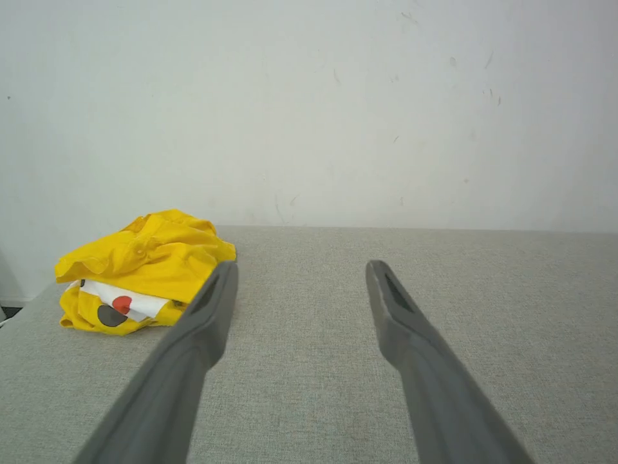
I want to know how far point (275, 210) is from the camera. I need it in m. 0.687 m.
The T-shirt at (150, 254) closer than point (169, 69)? Yes.
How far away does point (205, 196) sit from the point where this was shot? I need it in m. 0.680 m.
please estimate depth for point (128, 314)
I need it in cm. 28.9 cm.
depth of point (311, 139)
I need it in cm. 60.8 cm.
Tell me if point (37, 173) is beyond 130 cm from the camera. No.
